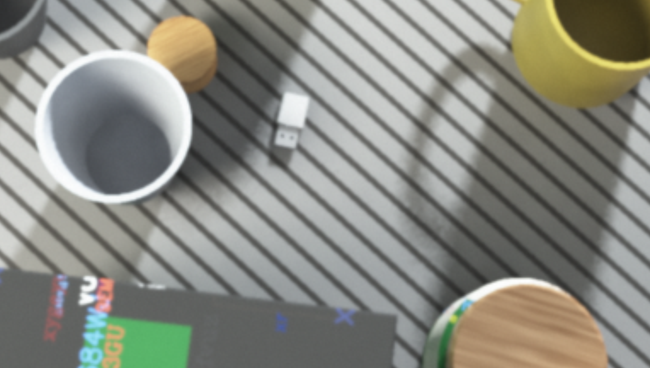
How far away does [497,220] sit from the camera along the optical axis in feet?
2.737

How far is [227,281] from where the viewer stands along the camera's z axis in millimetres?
821

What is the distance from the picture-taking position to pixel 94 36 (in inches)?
33.01

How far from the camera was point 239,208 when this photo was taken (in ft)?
2.715

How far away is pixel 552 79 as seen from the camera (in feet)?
2.658

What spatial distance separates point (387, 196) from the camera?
0.833 meters

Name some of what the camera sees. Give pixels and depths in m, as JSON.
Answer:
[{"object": "plug", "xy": [290, 120], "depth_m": 0.827}, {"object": "box", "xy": [130, 362], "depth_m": 0.503}, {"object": "cylinder", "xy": [184, 51], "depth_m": 0.808}, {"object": "mug", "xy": [599, 5], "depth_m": 0.853}]

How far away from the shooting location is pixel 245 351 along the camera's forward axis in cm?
50.6
